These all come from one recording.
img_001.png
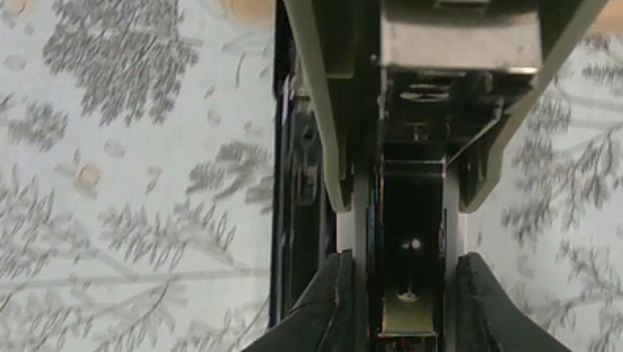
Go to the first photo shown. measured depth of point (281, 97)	25 cm
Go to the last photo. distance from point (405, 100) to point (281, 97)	17 cm
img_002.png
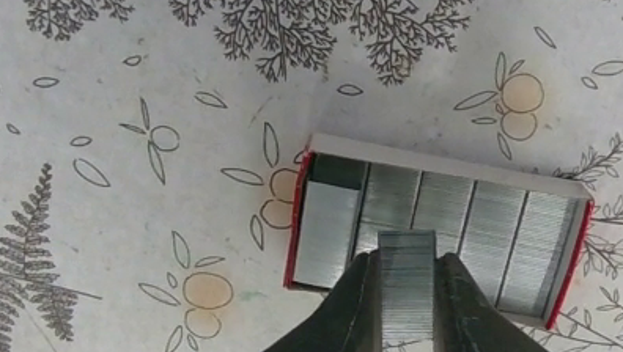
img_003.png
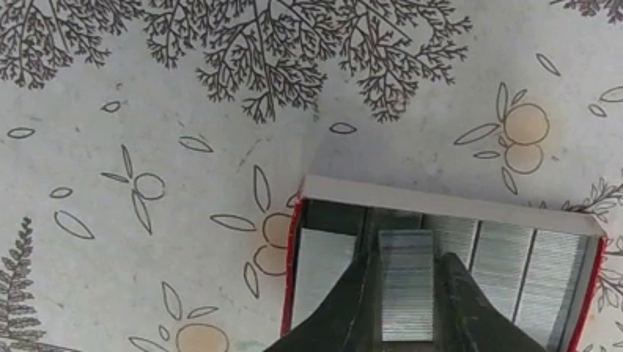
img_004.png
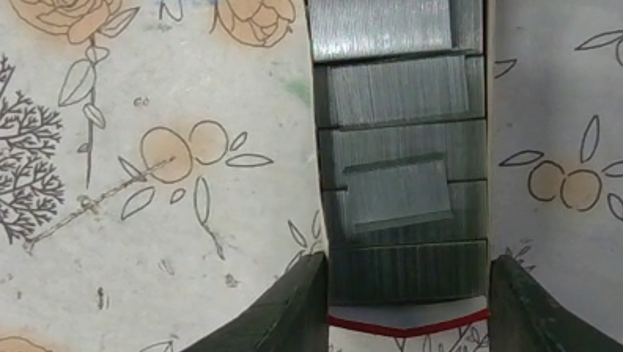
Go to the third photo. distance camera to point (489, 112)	15 cm
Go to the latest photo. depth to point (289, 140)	15 cm
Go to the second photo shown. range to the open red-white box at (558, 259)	16 cm
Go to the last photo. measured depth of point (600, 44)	13 cm
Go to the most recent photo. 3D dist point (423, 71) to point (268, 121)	4 cm
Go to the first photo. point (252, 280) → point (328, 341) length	16 cm
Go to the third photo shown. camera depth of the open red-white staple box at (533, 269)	15 cm
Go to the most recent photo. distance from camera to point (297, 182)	15 cm
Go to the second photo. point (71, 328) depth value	19 cm
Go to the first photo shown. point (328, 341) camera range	10 cm
